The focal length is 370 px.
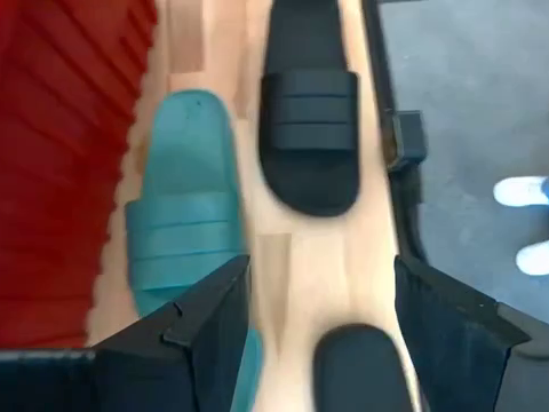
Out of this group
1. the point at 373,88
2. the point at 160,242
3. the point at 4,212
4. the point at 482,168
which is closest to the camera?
the point at 4,212

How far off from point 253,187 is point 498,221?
114.1 centimetres

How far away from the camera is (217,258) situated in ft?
0.980

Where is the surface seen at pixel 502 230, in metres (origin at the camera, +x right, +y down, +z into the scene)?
(0.770, 0.083, 1.201)

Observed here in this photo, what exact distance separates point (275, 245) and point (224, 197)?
82 millimetres

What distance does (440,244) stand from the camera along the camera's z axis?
47.40 inches

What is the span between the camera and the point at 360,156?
35.6 centimetres

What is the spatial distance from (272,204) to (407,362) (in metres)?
0.192

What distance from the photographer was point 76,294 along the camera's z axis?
12.74 inches

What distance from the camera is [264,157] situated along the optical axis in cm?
35.8

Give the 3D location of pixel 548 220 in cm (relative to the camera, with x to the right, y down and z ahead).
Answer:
(93.0, 4.9, 119.7)

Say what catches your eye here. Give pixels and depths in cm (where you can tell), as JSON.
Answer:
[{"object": "black slide", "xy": [309, 126], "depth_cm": 33.3}, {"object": "green slide", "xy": [183, 196]}]

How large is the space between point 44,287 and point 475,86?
150.3 centimetres

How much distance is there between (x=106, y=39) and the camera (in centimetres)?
31.8

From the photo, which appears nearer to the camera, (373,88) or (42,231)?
(42,231)

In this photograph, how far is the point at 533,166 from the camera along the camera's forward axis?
4.107ft

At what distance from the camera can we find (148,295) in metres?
0.300

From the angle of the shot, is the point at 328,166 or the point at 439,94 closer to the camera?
the point at 328,166
